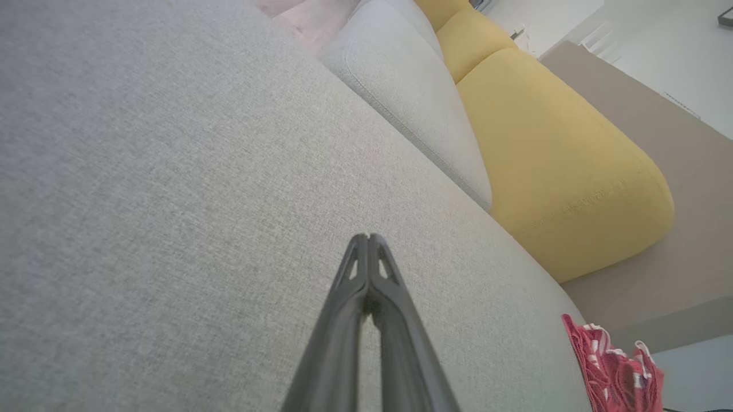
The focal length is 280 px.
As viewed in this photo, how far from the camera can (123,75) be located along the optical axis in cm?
16.8

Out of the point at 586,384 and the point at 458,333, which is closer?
the point at 458,333

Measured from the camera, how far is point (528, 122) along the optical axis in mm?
903

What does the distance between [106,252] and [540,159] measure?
91.1cm

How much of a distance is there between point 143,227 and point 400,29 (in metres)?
1.160

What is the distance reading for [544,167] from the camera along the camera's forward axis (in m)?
0.755

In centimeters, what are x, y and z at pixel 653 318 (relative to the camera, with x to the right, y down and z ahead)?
(70.7, 24.8, 65.4)

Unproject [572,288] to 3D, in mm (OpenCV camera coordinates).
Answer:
(619, 211, 824)

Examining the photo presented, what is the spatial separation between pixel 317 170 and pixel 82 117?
0.483 feet

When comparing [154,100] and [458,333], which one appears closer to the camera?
[154,100]

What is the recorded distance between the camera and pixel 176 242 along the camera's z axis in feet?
0.468

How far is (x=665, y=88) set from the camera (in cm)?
120.1

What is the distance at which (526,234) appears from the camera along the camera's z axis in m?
0.729

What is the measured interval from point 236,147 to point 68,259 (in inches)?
4.43

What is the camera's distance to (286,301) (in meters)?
0.166

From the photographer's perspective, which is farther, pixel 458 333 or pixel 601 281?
pixel 601 281

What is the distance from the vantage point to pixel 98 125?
0.144 m
